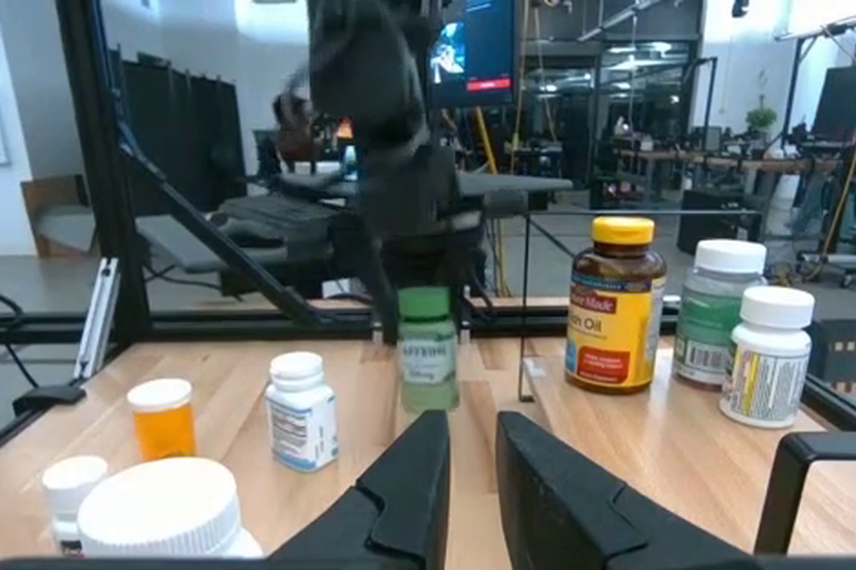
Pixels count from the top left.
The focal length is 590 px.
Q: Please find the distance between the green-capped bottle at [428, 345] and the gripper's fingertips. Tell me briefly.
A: Around 14.0 inches to the green-capped bottle at [428, 345].
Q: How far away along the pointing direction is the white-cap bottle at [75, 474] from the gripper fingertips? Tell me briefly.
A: 7.3 inches in the pointing direction.
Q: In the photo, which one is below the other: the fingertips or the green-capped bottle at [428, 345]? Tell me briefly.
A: The fingertips appear below the green-capped bottle at [428, 345] in the photo.
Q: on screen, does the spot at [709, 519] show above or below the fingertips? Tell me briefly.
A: In the image, the spot at [709, 519] is below the fingertips.
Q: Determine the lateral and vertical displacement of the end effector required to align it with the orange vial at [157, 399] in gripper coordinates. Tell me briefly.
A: Move 8.0 inches left and 5.6 inches down.
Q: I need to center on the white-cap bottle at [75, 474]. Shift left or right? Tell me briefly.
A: Pretty sure it's left.
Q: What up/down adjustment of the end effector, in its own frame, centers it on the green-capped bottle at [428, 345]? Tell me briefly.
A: The gripper should go 4.7 inches down.
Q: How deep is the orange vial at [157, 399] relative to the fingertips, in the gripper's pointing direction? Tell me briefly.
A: About 11.3 inches, forward only.
